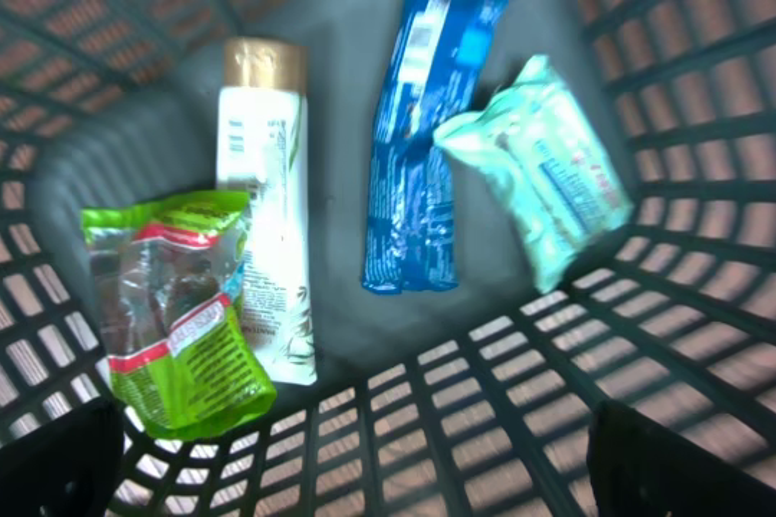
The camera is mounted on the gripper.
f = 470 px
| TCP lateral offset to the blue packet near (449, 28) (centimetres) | right: 5.5 |
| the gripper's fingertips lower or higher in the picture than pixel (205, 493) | higher |
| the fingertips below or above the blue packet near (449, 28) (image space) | below |
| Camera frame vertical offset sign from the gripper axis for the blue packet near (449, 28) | up |
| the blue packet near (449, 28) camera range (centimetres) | 25.8 |
